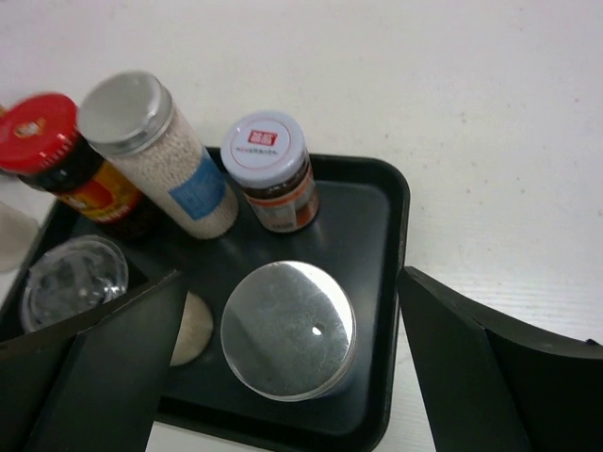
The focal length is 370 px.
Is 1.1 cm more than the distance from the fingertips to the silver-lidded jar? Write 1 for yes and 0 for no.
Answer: 0
